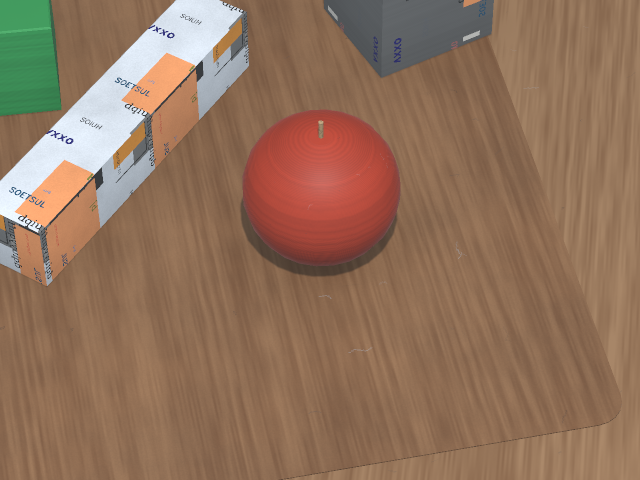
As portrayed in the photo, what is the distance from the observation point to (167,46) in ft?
4.00

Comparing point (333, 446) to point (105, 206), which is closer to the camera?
point (333, 446)

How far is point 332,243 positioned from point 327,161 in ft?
0.14

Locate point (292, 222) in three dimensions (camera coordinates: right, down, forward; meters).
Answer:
(-0.014, -0.009, 1.123)

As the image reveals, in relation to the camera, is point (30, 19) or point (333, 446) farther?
point (30, 19)

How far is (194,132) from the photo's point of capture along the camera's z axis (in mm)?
1234

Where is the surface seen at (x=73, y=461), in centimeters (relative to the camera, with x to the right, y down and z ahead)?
(-11.8, 10.6, 108.9)

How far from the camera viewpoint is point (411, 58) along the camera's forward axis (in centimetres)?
126.2

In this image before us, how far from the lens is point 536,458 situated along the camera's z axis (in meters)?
1.09

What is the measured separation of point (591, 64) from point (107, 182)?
0.941ft

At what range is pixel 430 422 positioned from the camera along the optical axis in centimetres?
110.3

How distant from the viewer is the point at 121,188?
1.19 metres

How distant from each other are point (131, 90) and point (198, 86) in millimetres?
43

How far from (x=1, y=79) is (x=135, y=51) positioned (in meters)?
0.07

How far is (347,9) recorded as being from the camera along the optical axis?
4.155ft

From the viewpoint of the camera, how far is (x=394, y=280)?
3.816 feet

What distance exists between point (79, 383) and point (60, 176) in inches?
4.32

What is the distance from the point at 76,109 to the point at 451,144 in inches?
8.00

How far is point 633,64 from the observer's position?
1268 millimetres

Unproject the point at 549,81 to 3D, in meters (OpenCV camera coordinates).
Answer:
(0.127, -0.088, 1.260)
